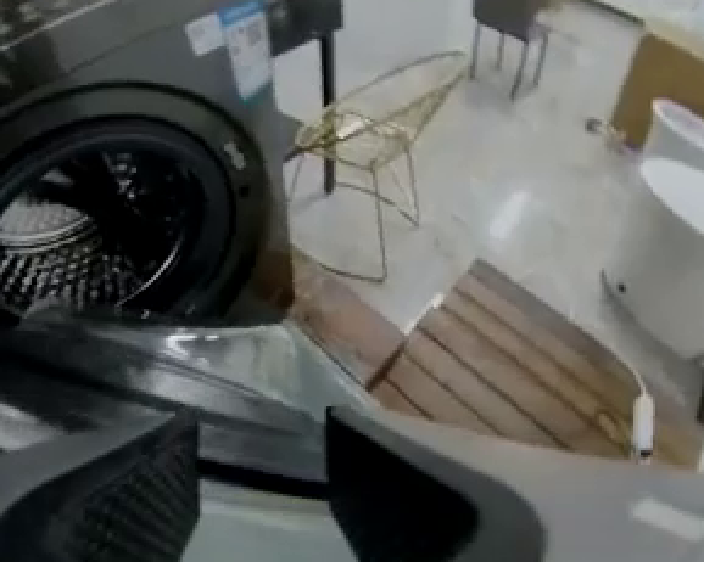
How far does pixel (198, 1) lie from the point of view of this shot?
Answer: Looks like 264 millimeters.
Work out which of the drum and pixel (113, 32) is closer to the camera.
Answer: Looks like pixel (113, 32).
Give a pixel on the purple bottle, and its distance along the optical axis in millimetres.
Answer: I don't see the purple bottle anywhere in the frame.
